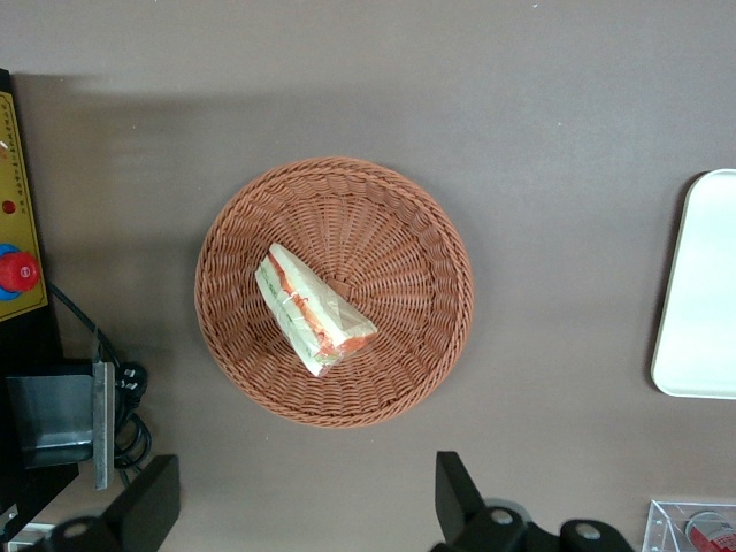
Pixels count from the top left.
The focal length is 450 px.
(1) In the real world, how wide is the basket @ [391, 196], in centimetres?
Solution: 29.2 cm
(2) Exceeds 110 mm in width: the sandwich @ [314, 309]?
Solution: no
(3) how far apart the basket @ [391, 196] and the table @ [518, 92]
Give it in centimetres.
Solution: 17.7 cm
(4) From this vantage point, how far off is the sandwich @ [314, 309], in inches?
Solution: 16.6 in
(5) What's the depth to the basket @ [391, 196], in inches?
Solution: 18.1 in
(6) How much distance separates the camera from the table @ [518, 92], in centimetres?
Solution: 47.2 cm
